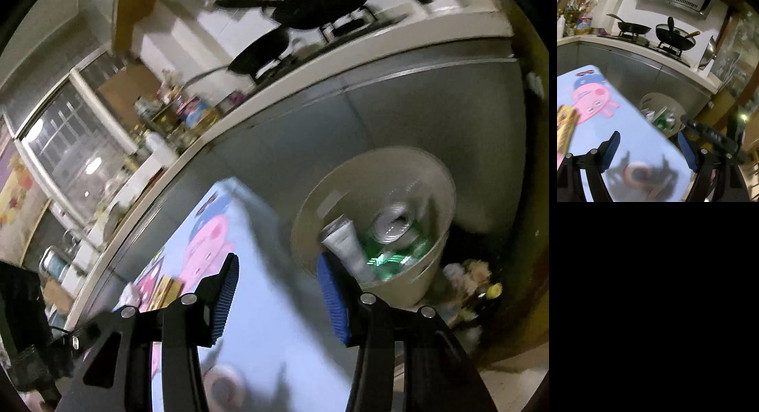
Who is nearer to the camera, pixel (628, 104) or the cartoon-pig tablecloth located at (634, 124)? Closer: the cartoon-pig tablecloth located at (634, 124)
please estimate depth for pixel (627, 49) 50.1 cm.
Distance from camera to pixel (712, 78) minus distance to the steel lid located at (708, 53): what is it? 8.9 cm.
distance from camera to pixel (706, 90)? It's 54.4 cm away.
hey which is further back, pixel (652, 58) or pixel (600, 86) I think pixel (652, 58).
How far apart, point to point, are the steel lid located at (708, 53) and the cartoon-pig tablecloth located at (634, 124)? Roughly 61.5 cm.
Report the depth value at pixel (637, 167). Close to 17.0 cm.
